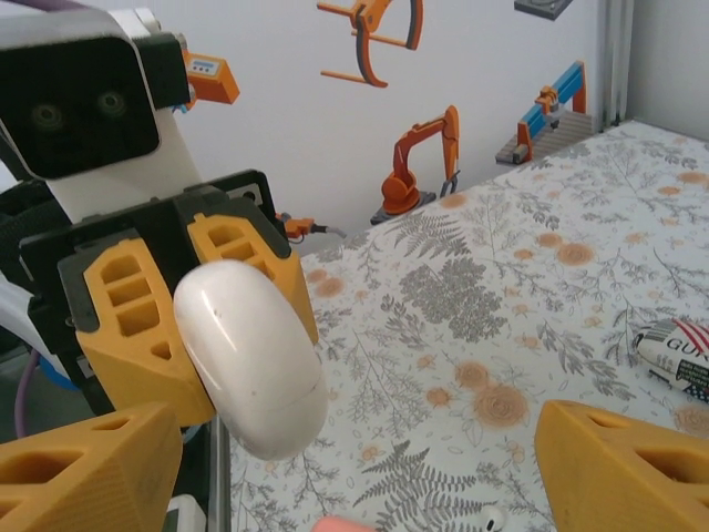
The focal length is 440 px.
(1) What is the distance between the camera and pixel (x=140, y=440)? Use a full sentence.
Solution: Pixel (x=140, y=440) sits 0.079 meters from the camera.
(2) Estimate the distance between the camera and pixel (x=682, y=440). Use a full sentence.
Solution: The scene depth at pixel (x=682, y=440) is 0.072 meters.
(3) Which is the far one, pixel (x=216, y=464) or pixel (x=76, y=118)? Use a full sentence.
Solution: Of the pair pixel (x=216, y=464) and pixel (x=76, y=118), the one farther out is pixel (x=216, y=464).
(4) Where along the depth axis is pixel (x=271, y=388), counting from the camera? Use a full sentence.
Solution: The estimated depth of pixel (x=271, y=388) from the camera is 0.091 meters.
